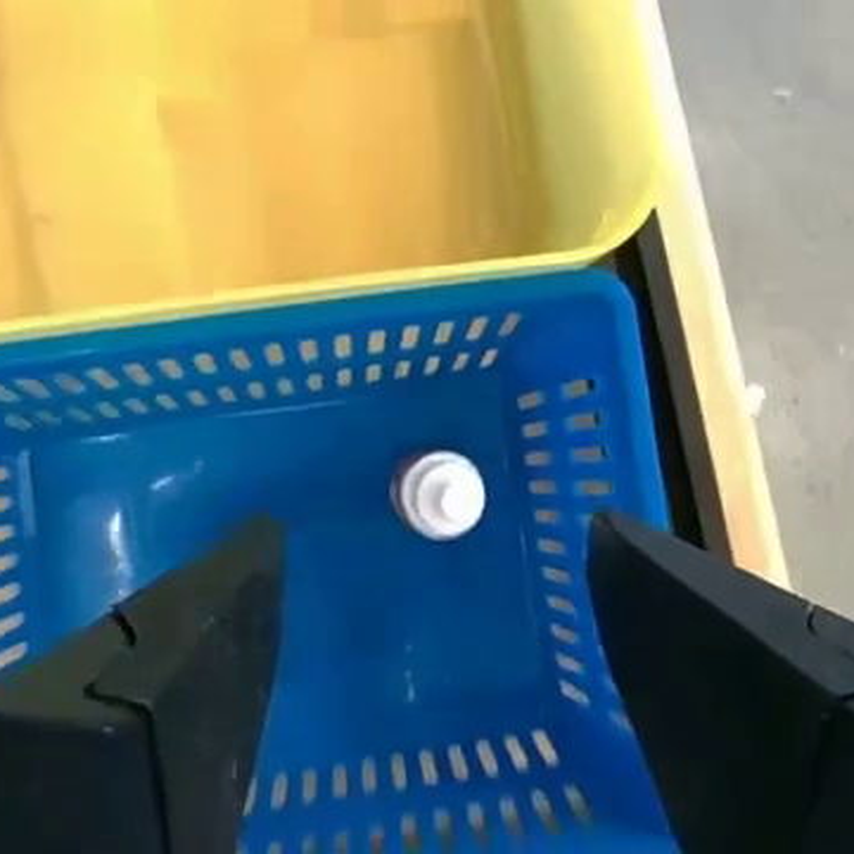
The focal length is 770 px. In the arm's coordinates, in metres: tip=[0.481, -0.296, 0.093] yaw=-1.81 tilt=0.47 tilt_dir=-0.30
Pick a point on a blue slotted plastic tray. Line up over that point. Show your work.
Blue slotted plastic tray: pixel (48, 463)
Spot straight below the gripper: (423, 540)
Offset right in the image ~ -0.091 m
Offset up in the image ~ 0.017 m
Image right, in the arm's axes = (cos(yaw), sin(yaw)) = (cos(-1.81), sin(-1.81)) = (-0.237, -0.972)
Image up, in the arm's axes = (-sin(yaw), cos(yaw)) = (0.972, -0.237)
Move = offset right * image right + offset up * image up = -0.091 * (-0.237, -0.972) + 0.017 * (0.972, -0.237) = (0.038, 0.084) m
Target = tip + move = (0.481, -0.296) + (0.038, 0.084) = (0.519, -0.212) m
Length of the move = sqrt(0.038**2 + 0.084**2) = 0.092 m
Lined up to begin with (within 0.02 m)? 0.092 >= 0.02, so no
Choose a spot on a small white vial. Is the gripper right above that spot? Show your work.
Small white vial: pixel (440, 485)
Spot straight below the gripper: (423, 540)
Offset right in the image ~ 0.003 m
Offset up in the image ~ 0.011 m
Image right, in the arm's axes = (cos(yaw), sin(yaw)) = (cos(-1.81), sin(-1.81)) = (-0.237, -0.972)
Image up, in the arm's axes = (-sin(yaw), cos(yaw)) = (0.972, -0.237)
Move = offset right * image right + offset up * image up = 0.003 * (-0.237, -0.972) + 0.011 * (0.972, -0.237) = (0.010, -0.006) m
Target = tip + move = (0.481, -0.296) + (0.010, -0.006) = (0.491, -0.302) m
Length of the move = sqrt(0.010**2 + (-0.006)**2) = 0.012 m
Lined up (within 0.02 m)? 0.012 < 0.02, so yes
